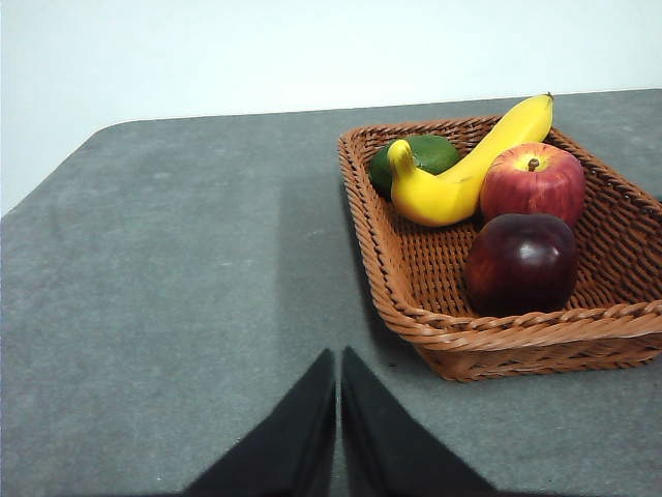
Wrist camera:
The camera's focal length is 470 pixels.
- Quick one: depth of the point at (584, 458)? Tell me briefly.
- About 0.224m.
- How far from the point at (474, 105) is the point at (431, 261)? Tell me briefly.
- Straight line: 0.442m.
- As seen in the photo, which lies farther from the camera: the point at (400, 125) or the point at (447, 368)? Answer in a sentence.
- The more distant is the point at (400, 125).
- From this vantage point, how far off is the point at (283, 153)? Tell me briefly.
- Looks like 0.568m.
